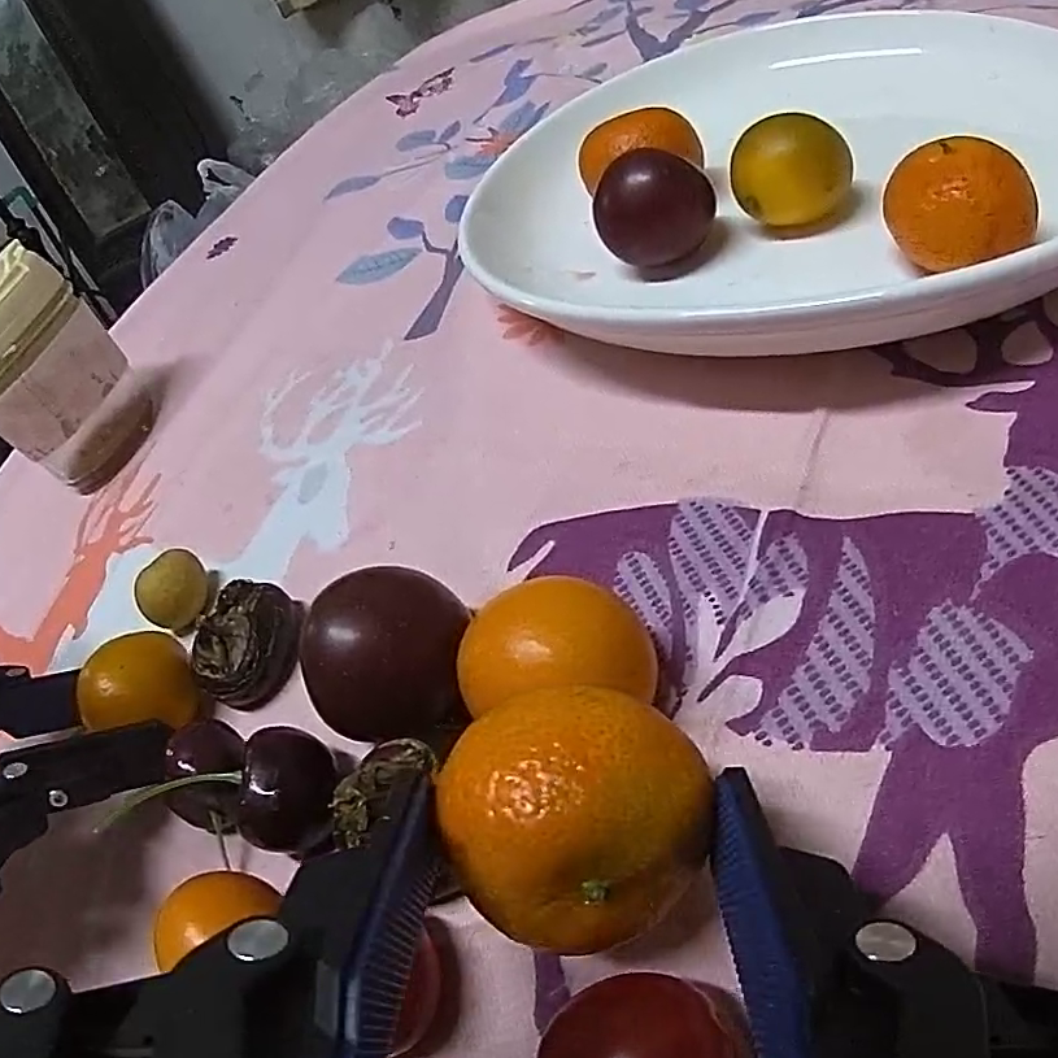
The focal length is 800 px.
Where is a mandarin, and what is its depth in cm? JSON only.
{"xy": [573, 802], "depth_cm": 10.3}
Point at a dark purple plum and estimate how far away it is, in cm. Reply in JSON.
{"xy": [652, 204], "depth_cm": 22.0}
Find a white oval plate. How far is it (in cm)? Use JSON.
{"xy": [897, 82], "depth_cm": 26.5}
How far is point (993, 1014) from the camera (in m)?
0.066
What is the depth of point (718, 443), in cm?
19.8
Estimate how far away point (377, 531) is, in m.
0.234
